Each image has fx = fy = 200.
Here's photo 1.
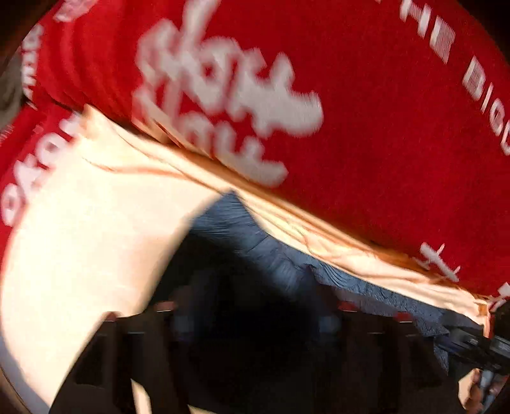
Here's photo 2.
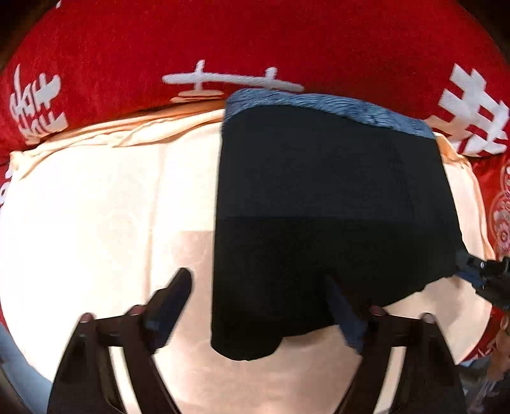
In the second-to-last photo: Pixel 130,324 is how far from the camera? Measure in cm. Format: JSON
{"result_cm": 6.4}

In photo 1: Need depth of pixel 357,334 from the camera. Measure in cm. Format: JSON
{"result_cm": 6.1}

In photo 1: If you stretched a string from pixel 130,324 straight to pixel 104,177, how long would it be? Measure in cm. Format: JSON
{"result_cm": 30.1}

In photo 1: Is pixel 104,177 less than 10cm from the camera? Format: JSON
{"result": false}

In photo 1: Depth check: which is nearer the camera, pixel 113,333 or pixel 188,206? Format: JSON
{"result": "pixel 113,333"}

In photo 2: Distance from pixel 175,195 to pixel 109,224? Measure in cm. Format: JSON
{"result_cm": 9.6}

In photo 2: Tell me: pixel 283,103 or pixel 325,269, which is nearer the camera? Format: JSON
{"result": "pixel 325,269"}

